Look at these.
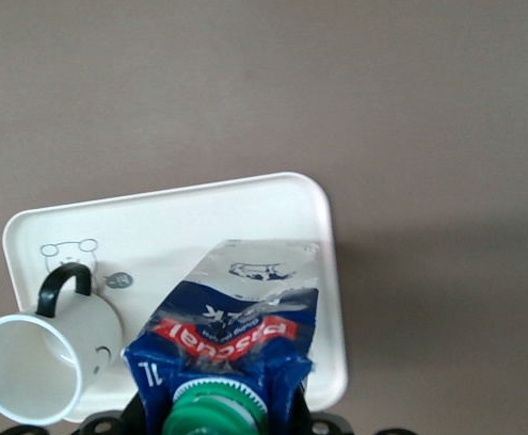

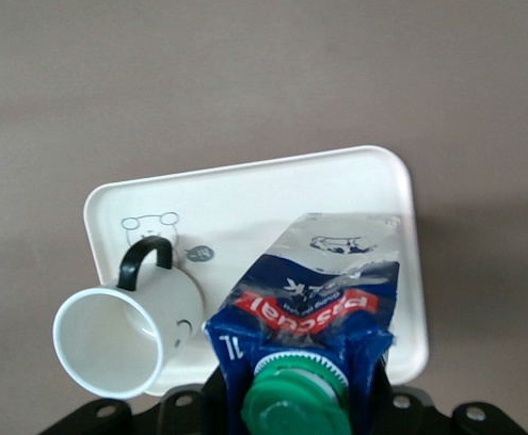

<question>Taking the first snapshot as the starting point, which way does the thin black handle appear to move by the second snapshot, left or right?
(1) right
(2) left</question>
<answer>(1) right</answer>
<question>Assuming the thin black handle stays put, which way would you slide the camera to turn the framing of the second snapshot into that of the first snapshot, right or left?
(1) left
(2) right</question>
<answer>(2) right</answer>
